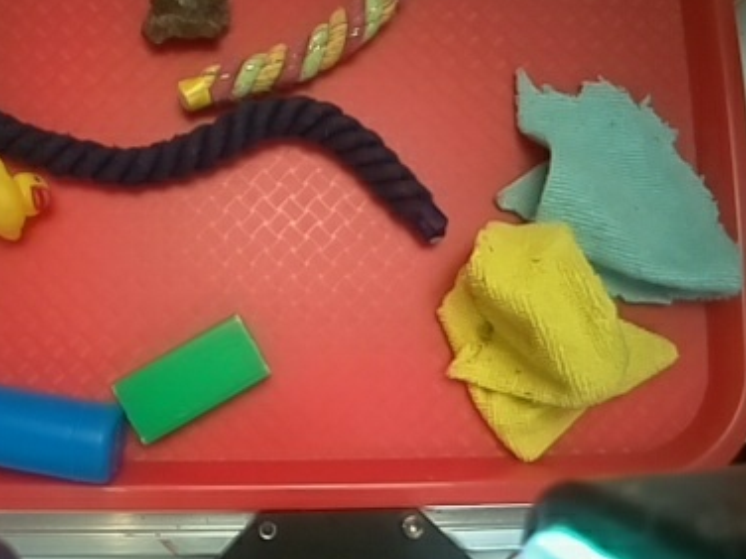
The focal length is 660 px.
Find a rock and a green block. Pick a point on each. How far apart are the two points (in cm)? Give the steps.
Rock: at (183, 4), depth ~ 27.4 cm
Green block: at (191, 377), depth ~ 26.8 cm
Difference across the image ~ 15.8 cm
Depth difference = 27.4 - 26.8 = 0.6 cm
Straight-line distance = sqrt(difference across the image**2 + depth difference**2) = sqrt(15.8**2 + 0.6**2) = 15.8 cm
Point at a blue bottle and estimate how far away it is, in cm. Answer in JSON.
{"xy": [4, 431], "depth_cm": 25.2}
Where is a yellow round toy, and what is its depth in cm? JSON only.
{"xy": [0, 195], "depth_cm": 26.2}
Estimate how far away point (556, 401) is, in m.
0.269
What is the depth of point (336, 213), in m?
0.288
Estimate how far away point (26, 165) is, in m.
0.282
